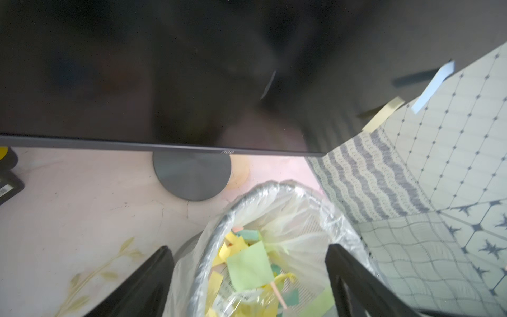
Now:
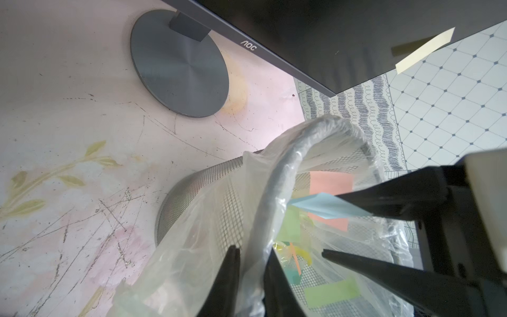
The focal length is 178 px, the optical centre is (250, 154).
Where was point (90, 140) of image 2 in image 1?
[123, 238]
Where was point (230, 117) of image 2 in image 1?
[235, 191]
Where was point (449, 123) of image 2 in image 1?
[460, 157]
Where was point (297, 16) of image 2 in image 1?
[254, 131]
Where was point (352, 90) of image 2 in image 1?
[351, 139]
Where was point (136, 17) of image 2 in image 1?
hidden
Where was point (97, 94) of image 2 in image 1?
[130, 201]
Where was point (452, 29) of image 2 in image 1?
[397, 98]
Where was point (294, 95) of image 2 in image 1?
hidden
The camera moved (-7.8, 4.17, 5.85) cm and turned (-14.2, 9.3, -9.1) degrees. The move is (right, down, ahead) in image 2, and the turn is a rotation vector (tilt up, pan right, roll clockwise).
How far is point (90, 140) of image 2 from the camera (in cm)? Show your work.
Same point in image 1: (123, 238)
Lens distortion: small, but non-square pixels can throw off triangulation
Depth ~ 24.7 cm
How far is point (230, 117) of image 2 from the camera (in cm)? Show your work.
Same point in image 1: (235, 191)
Lens distortion: small
Corrected for the turn = (235, 191) rotated by (14.2, -9.3, 9.1) degrees = (204, 142)
Disparity in x = 204 - 230 = -26 px
Pixels from centre = 204 - 250 = -46 px
Depth = (focal length * move right - pixels from centre * move ahead) / disparity = (178 * (-7.8) - (-46) * 5.85) / (-26) = (-1388.4 - (-269.1)) / (-26) = -1119.3 / (-26) = 43.0 cm
